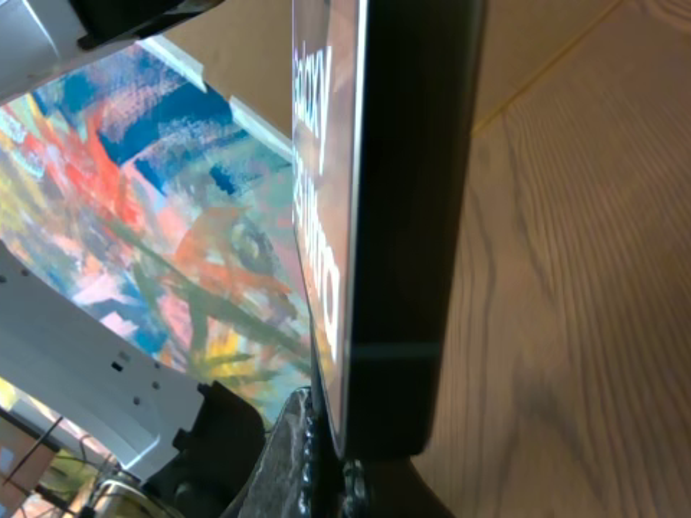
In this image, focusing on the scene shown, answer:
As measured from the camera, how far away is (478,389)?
0.368 m

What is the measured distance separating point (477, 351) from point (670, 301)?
0.493 feet

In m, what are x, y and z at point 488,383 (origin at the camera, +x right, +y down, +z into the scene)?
(0.109, 0.095, 0.363)

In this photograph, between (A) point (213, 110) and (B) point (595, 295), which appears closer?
(B) point (595, 295)

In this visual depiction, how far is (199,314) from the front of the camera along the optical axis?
3.759 feet

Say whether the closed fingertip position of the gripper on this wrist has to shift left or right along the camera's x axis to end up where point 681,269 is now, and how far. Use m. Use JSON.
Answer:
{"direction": "right", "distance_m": 0.206}

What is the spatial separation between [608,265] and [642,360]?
0.086m

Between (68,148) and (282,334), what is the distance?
0.615 meters

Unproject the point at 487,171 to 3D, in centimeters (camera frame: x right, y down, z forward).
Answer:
(17.8, -11.0, 59.7)

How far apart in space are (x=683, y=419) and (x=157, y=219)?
3.102ft

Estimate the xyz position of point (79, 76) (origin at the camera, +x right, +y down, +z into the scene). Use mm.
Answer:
(-472, -324, 798)

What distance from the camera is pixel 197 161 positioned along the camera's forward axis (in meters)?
0.871

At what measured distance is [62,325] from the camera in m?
0.299

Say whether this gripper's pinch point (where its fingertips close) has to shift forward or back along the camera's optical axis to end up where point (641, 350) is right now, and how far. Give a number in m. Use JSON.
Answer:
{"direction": "forward", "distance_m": 0.182}

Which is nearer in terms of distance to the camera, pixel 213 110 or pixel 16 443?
pixel 213 110

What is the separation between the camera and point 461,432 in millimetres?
354

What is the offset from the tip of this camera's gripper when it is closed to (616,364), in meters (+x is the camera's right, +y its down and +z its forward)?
(0.166, 0.028, 0.189)

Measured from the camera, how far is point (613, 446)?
255 millimetres

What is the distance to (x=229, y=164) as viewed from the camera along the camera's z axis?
86.4 cm

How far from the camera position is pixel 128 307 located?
1.180 meters

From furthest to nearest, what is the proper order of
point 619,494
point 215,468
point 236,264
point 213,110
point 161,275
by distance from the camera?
1. point 161,275
2. point 236,264
3. point 213,110
4. point 215,468
5. point 619,494

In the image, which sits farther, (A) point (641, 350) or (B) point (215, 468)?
(B) point (215, 468)

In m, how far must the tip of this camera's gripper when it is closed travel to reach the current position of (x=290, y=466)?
0.029

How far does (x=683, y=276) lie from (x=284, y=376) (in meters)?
1.061

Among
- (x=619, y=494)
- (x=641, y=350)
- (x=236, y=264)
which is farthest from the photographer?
(x=236, y=264)

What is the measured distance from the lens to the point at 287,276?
101.3 cm

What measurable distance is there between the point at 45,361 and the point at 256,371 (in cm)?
99.9
